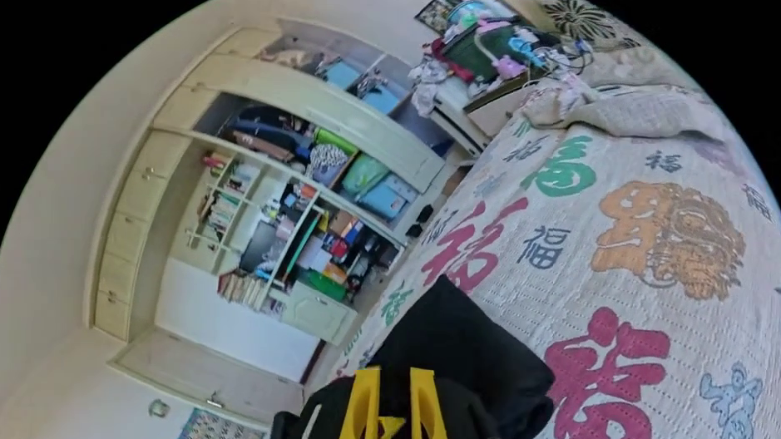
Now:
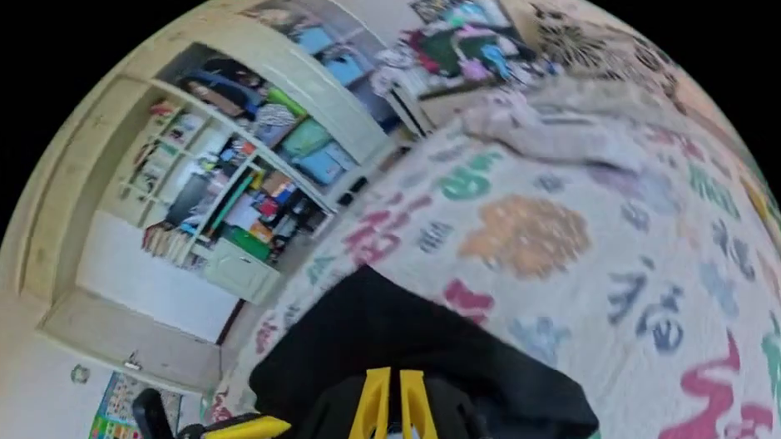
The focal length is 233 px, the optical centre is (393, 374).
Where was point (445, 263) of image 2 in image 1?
[573, 280]
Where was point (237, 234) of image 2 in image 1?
[312, 277]
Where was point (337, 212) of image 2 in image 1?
[408, 245]
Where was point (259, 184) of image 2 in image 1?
[326, 226]
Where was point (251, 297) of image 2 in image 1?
[331, 338]
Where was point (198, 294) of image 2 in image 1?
[279, 336]
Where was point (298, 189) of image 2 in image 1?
[365, 227]
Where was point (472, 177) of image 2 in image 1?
[569, 166]
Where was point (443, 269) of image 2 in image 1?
[577, 292]
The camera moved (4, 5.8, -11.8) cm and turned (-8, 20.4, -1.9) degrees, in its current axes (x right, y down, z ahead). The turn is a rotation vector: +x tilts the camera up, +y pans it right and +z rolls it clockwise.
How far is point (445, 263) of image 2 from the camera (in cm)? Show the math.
In image 1: (573, 280)
Lens distortion: too large to triangulate
Depth by eye ≈ 35.6 cm
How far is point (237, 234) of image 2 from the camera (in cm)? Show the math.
In image 1: (312, 277)
Lens distortion: too large to triangulate
Depth by eye ≈ 173.6 cm
